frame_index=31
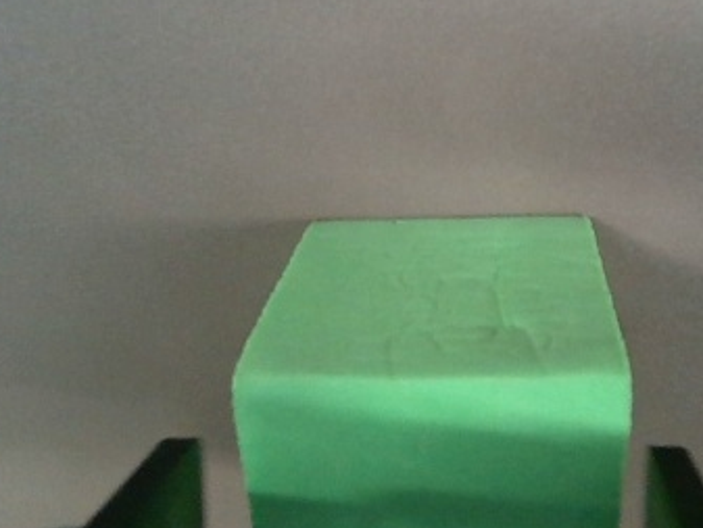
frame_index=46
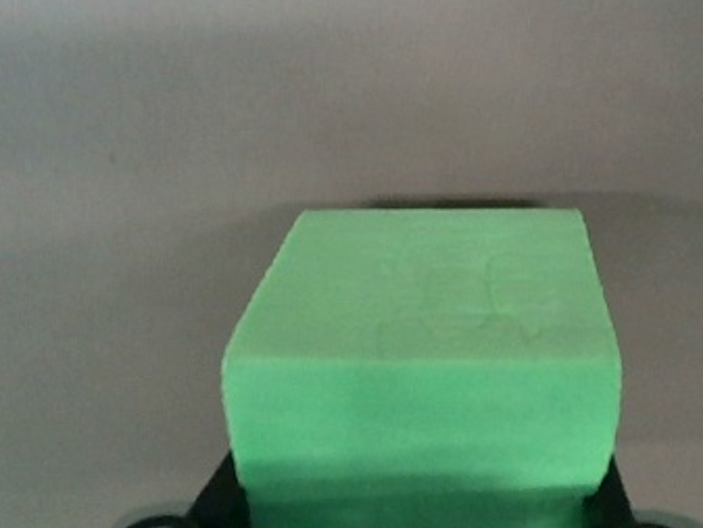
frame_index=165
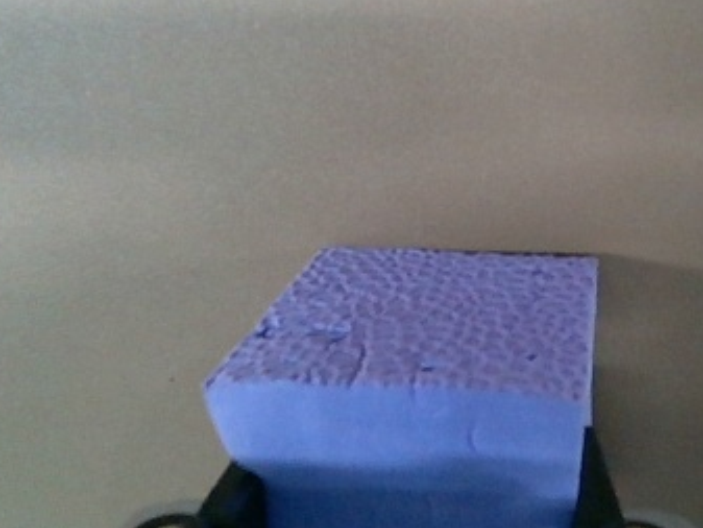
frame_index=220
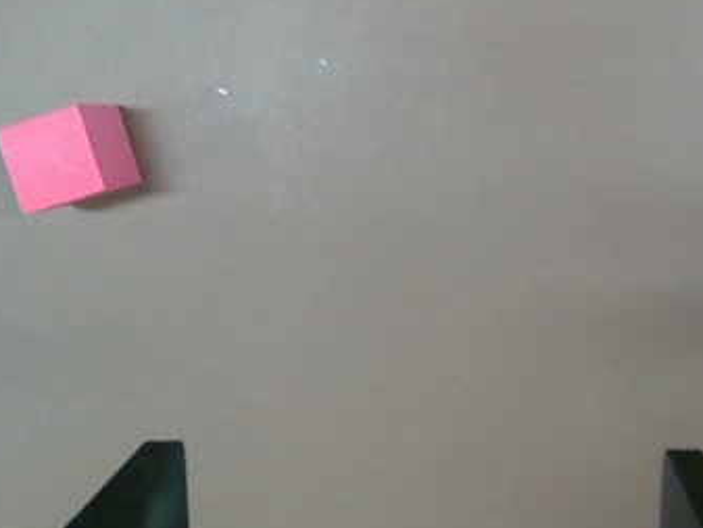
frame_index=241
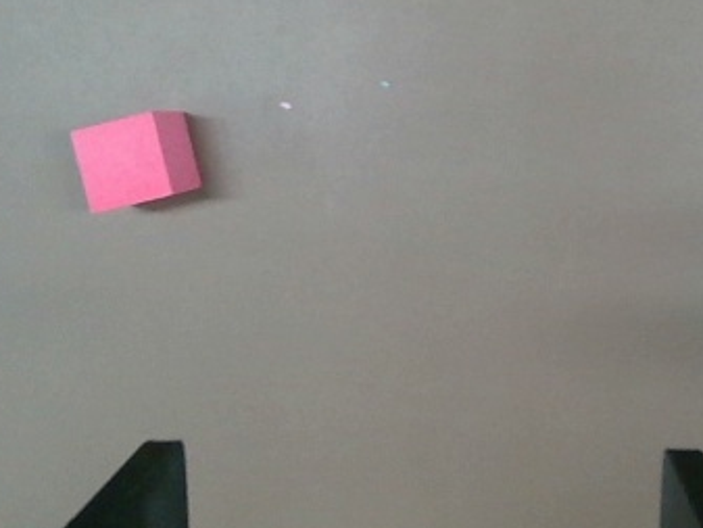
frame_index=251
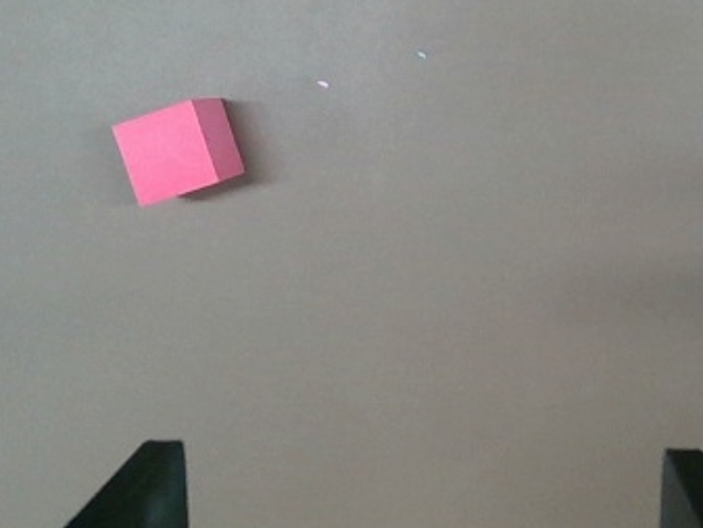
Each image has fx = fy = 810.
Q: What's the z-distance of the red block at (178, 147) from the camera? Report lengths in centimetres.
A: 57.7 cm
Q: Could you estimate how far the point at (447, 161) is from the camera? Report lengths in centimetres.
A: 59.9 cm
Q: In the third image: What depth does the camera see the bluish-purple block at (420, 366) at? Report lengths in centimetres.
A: 13.1 cm
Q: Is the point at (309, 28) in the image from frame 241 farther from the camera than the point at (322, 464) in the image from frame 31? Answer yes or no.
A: yes
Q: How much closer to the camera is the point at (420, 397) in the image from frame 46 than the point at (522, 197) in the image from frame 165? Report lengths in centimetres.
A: 4.4 cm
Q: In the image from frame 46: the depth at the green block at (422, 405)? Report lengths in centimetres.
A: 12.2 cm
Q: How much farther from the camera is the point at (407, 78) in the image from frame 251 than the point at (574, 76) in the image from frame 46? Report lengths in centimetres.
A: 42.2 cm
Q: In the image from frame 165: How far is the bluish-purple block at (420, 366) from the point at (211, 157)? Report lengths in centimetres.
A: 7.4 cm
